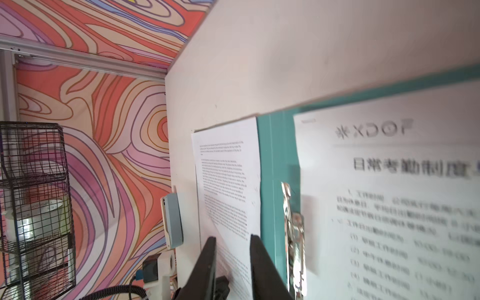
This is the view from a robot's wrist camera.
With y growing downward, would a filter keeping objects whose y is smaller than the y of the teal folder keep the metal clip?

no

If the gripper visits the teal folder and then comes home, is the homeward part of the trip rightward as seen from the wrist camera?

no

